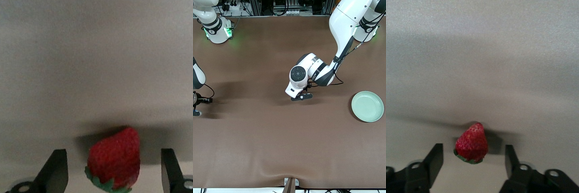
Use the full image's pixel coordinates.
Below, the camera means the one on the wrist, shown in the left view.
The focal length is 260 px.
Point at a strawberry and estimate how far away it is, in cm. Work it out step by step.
Position in the image: (113, 169)
Opposite edges: (107, 191), (121, 129)
Span in the image = √((121 - 107)² + (191 - 129)²) = 64 px
True span ≈ 3.5 cm
Depth = focal length × true span / span in the image = 260 × 3.5 / 64 = 14.2 cm
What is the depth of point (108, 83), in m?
0.147
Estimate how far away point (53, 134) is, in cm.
16.0
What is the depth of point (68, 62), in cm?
14.2
